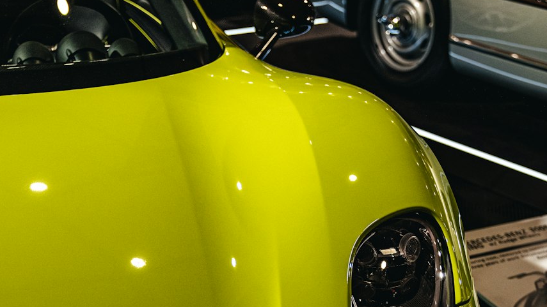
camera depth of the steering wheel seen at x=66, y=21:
4.10m.
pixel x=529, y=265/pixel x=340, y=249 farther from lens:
Pixel x=529, y=265.
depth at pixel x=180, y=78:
3.83m.
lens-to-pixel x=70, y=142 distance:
3.57m.
